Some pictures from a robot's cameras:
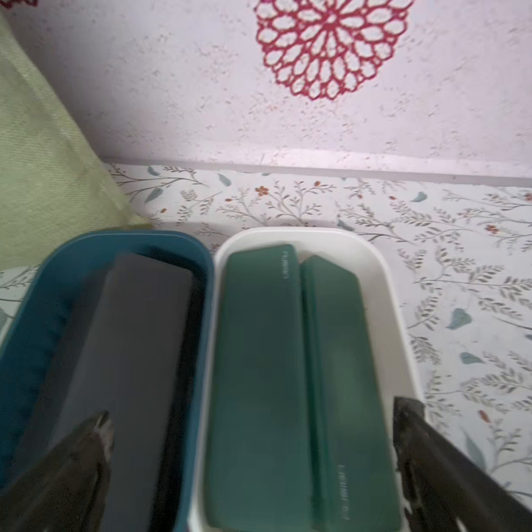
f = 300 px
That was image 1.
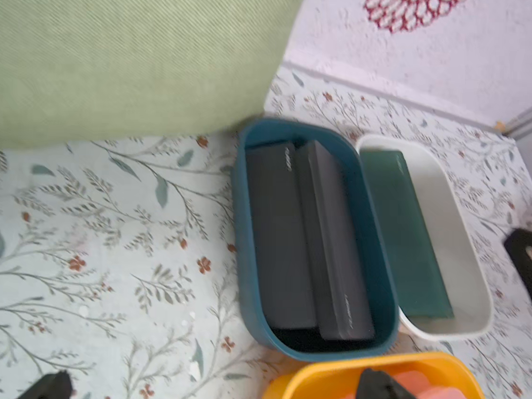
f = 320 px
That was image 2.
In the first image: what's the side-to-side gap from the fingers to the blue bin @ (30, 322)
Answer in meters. 0.21 m to the left
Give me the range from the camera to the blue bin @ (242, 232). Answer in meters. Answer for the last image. 0.32 m
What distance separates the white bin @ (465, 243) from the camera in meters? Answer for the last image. 0.41 m
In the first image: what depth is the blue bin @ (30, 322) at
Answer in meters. 0.27 m
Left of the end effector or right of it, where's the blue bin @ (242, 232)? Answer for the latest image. Right
